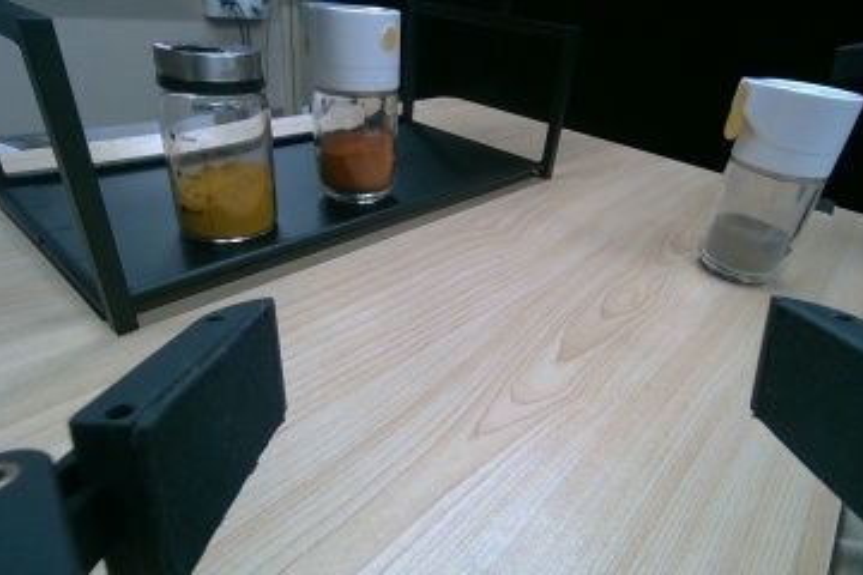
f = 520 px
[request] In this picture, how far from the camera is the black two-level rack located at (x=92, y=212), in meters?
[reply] 0.23 m
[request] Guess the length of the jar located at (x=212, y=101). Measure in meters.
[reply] 0.11 m
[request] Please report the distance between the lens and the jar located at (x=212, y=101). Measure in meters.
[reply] 0.29 m
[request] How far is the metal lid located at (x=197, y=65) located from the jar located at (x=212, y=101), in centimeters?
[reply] 2 cm
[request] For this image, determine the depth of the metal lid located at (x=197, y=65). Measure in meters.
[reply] 0.28 m
